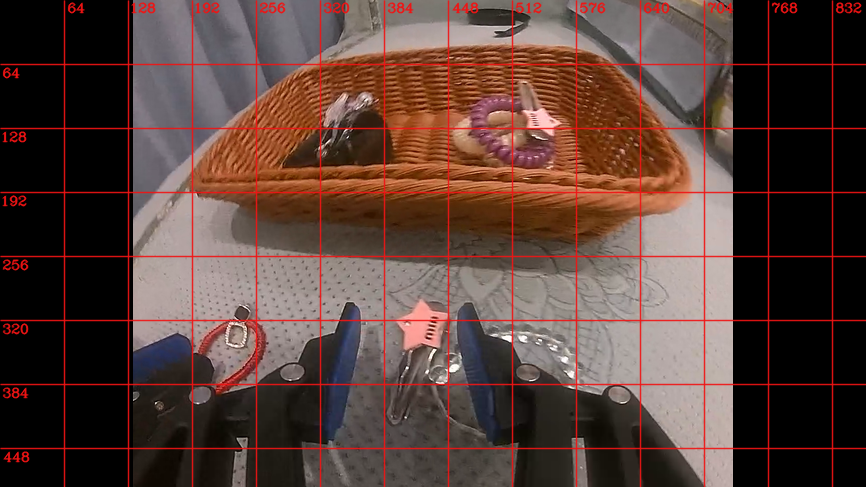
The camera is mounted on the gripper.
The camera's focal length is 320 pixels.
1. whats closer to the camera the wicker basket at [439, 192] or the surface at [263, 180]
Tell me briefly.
Closer: the wicker basket at [439, 192]
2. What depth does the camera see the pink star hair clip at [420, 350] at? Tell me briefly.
Somewhere near 13.0cm.
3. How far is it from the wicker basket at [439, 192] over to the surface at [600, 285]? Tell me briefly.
About 10.1cm, straight-line.
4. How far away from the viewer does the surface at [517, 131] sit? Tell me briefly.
17.7cm.
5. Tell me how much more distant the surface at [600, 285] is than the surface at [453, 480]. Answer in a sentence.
The surface at [600, 285] sits 5.1cm further back.
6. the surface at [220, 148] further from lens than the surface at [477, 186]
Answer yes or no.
yes
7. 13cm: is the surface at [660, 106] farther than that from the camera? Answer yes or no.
yes
